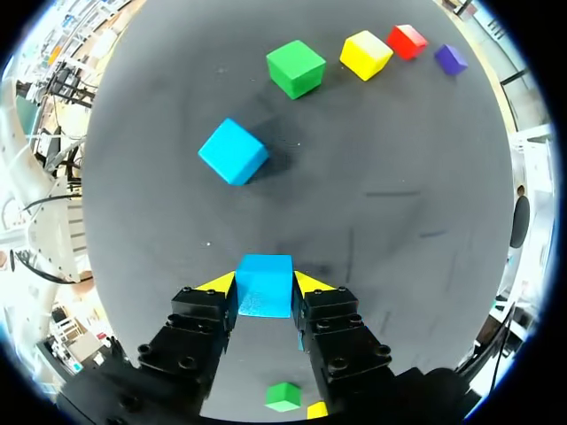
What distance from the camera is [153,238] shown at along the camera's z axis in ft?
0.48

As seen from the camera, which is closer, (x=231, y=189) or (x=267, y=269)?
(x=267, y=269)

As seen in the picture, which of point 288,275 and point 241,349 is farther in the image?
point 241,349

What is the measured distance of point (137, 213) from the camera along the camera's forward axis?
14.8 cm

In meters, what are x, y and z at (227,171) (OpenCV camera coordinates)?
(-0.026, -0.020, 0.105)

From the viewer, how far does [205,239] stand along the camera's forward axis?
14.1 centimetres

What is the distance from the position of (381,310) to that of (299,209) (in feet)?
0.40

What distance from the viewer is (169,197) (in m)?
0.14

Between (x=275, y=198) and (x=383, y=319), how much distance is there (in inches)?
5.93

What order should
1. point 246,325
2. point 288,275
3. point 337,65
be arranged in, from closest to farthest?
point 288,275 < point 337,65 < point 246,325

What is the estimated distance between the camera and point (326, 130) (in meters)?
0.12

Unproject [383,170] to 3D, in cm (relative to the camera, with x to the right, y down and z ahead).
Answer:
(8.4, -2.7, 12.2)

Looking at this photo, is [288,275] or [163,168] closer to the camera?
[288,275]

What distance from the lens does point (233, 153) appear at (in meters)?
0.10

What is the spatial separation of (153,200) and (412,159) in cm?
22.5

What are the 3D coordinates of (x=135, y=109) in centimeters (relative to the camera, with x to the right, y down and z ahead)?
(-14.7, -10.5, 14.2)

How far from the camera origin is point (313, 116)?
12.5cm

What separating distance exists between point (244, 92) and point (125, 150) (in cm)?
13.8

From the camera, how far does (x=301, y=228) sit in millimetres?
132

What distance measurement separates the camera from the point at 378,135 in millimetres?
120

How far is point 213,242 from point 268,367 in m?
0.15

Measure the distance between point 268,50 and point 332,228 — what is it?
0.16m

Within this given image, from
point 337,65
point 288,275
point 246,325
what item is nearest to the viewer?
point 288,275
